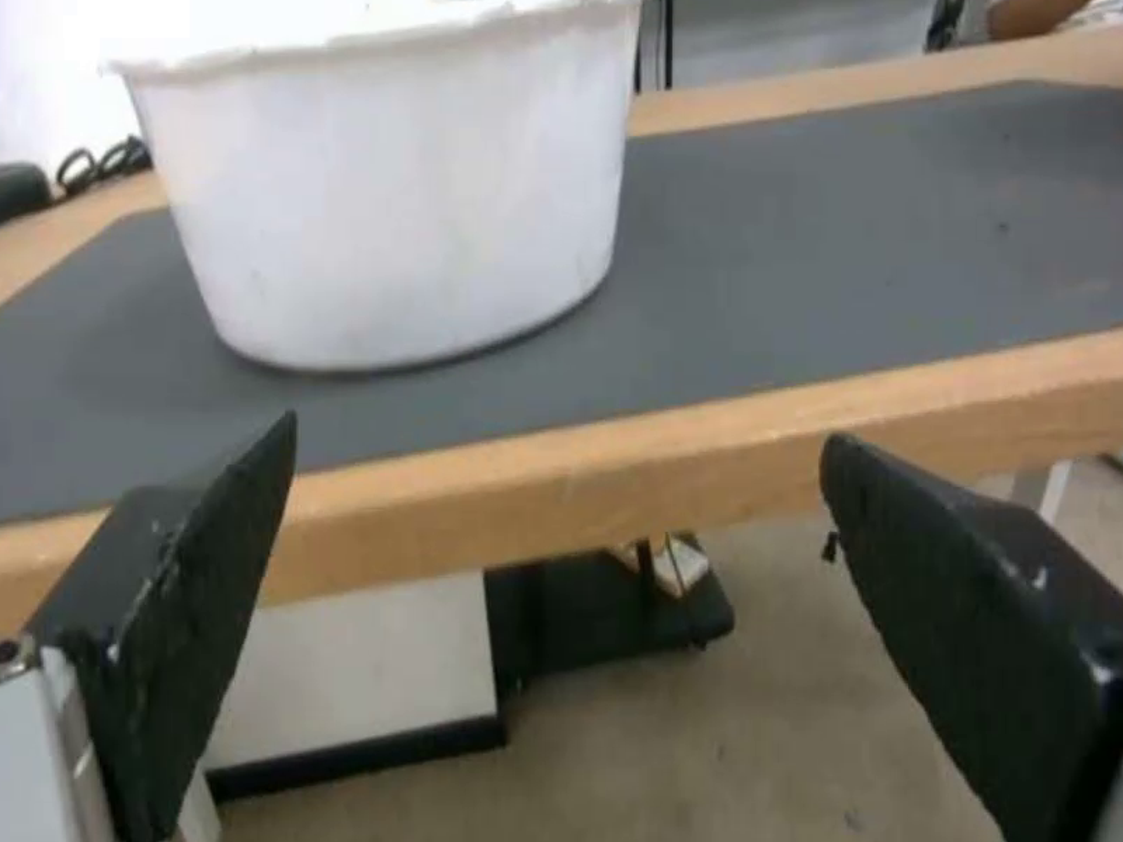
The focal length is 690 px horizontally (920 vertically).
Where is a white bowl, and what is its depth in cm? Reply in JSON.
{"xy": [393, 184], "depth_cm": 24.0}
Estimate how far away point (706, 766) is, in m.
1.078
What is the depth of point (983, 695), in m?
0.086
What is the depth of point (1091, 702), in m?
0.070
